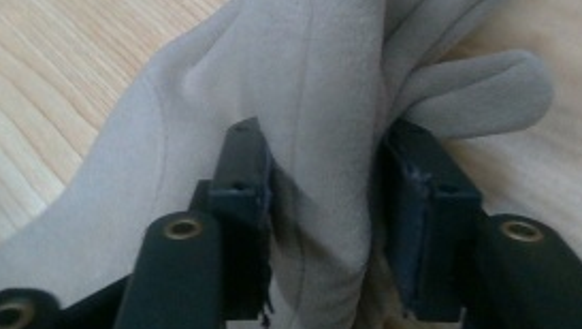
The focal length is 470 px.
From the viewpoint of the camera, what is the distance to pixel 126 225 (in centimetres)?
11.5

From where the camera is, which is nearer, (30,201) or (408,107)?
(408,107)

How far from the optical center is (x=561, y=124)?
0.12 metres

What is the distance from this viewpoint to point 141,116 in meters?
0.12

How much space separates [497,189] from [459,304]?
4.7 cm

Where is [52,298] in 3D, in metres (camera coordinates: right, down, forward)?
(-0.031, 0.017, 0.061)

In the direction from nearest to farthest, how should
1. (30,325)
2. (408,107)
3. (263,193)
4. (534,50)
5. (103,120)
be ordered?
(30,325) < (263,193) < (408,107) < (534,50) < (103,120)

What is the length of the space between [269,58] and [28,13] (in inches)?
5.35

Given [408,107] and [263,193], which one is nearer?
[263,193]

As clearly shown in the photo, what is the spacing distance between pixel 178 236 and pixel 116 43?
113mm

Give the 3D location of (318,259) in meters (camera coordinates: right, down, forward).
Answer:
(0.005, 0.018, 0.089)

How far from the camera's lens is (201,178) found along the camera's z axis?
11.3 cm

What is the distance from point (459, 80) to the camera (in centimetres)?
9.9

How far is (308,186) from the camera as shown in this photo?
87mm

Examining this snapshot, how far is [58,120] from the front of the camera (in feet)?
0.50

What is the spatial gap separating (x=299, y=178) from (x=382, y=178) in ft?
0.06

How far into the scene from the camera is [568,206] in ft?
0.36

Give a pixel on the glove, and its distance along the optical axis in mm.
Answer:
(329, 18), 81 mm
